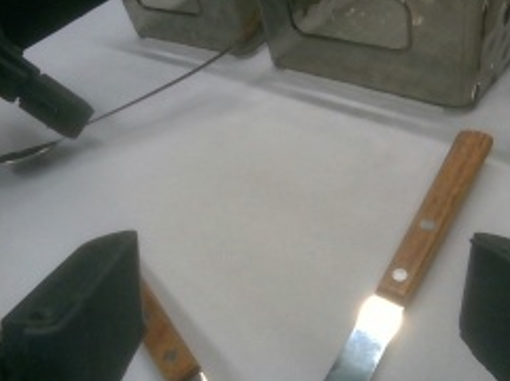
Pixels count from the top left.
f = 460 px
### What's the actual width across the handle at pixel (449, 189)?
I'd estimate 14mm.

